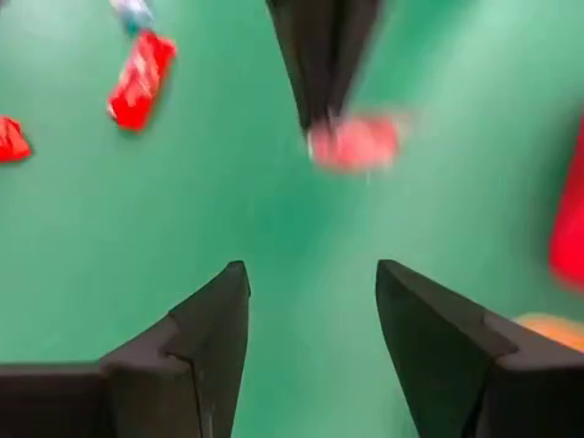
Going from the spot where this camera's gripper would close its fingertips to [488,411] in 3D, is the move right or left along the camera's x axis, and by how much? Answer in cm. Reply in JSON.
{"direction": "right", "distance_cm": 2.5}

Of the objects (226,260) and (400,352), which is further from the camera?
(226,260)

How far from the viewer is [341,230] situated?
0.955 feet

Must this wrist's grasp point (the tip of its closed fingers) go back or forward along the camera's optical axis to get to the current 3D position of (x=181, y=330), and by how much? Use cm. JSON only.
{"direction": "back", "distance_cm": 4.3}

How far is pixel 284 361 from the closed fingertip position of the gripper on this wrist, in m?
0.170

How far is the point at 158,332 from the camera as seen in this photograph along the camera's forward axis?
0.065 meters

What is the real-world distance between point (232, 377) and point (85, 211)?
0.252 meters

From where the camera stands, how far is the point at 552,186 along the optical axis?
30.9 cm

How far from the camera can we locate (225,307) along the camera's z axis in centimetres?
7.6

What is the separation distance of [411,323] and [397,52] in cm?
31.6

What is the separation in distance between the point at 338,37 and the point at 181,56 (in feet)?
0.851

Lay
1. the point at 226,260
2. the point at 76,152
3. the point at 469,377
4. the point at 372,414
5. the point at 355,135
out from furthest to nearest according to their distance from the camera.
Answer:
the point at 76,152
the point at 226,260
the point at 372,414
the point at 355,135
the point at 469,377

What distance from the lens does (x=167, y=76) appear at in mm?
330

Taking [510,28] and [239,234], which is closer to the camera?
[239,234]

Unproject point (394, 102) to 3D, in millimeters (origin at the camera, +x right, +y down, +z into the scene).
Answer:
(84, -95, 328)

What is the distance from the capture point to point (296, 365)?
0.260 m

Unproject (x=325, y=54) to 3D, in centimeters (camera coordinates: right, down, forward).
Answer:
(1.0, -5.0, 12.0)

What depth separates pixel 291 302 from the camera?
0.896ft

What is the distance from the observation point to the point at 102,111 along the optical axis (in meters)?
0.317

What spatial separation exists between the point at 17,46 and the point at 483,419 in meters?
0.427

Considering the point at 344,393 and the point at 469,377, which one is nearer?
the point at 469,377

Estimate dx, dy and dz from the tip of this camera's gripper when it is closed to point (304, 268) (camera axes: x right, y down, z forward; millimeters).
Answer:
(4, 16, 172)

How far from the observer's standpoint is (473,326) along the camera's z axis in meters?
0.069

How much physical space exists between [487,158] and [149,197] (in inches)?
10.36

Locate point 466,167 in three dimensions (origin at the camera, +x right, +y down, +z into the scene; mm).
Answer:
(135, -40, 312)

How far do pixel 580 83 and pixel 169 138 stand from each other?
0.345 meters

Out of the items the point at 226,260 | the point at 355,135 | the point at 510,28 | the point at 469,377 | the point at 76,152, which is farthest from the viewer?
the point at 510,28
